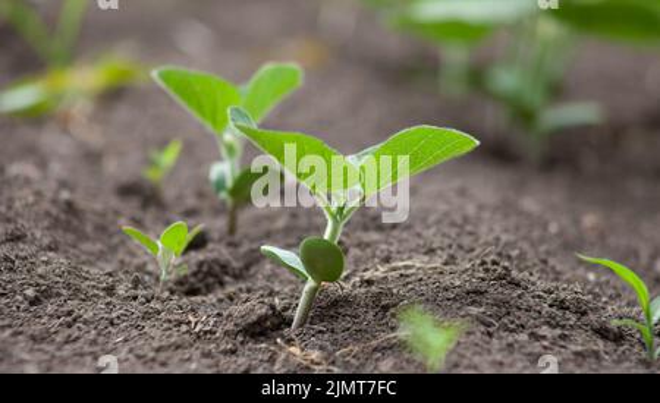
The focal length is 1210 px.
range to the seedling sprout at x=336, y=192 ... 40cm
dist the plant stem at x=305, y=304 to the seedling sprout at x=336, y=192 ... 4cm
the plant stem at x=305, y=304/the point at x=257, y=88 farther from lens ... The point at x=257, y=88
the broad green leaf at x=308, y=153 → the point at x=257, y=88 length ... 10cm
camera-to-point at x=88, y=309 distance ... 42cm
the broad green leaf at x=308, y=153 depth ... 39cm
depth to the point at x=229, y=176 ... 50cm
